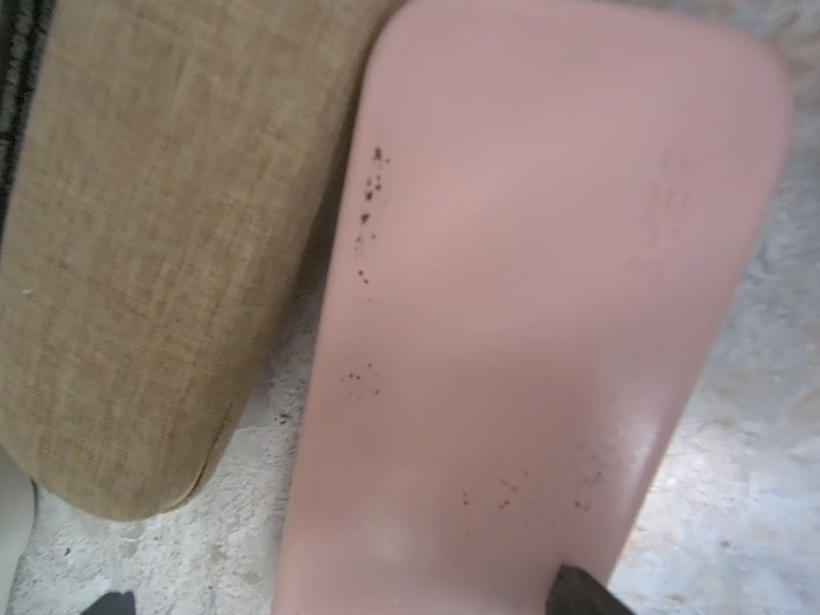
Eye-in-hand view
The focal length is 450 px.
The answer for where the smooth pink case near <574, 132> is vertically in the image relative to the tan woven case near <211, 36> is down.
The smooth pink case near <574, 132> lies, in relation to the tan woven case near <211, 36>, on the right side of it in the image.
